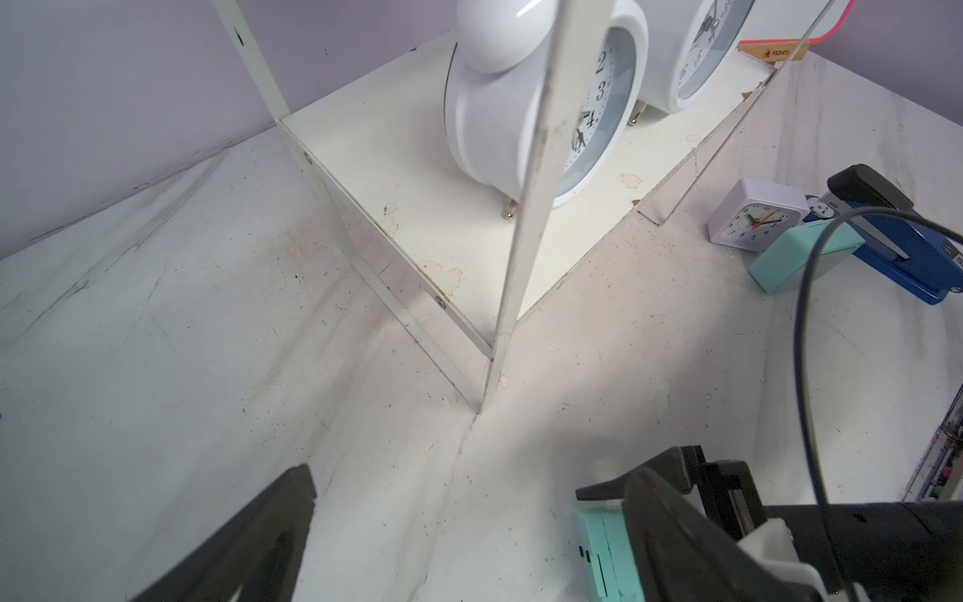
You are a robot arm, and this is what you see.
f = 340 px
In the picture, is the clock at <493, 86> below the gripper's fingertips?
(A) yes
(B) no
(B) no
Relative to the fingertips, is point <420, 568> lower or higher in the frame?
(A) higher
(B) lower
(B) lower
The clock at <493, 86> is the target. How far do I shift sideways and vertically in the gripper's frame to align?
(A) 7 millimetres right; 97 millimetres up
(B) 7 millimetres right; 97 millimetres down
(A) 7 millimetres right; 97 millimetres up
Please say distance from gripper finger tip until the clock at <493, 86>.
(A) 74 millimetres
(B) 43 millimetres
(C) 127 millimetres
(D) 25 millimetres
(C) 127 millimetres
